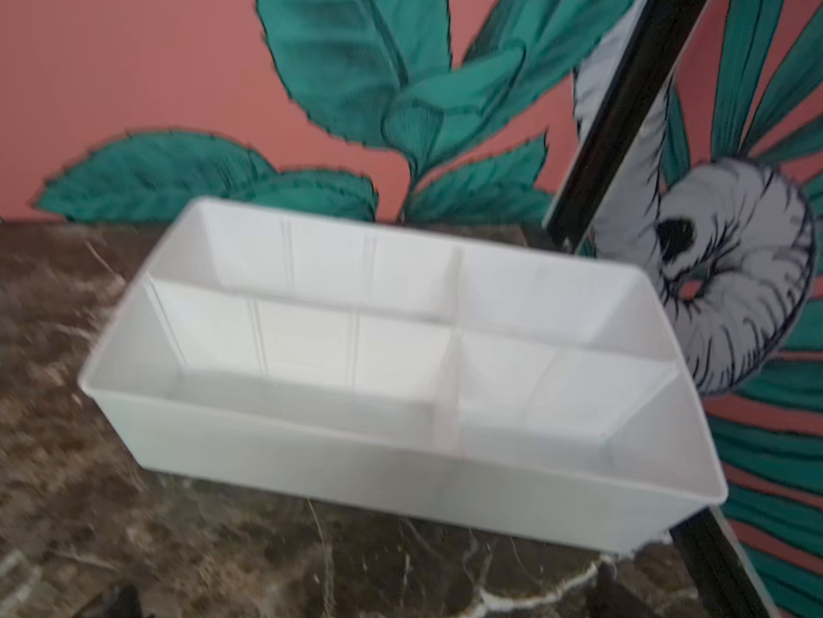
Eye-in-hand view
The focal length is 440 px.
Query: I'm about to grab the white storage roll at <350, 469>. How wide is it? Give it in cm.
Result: Maybe 17.4 centimetres.
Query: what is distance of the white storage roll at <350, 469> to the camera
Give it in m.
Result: 0.231 metres or so.
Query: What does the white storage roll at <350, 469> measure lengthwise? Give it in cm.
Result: 31.1 centimetres end to end.
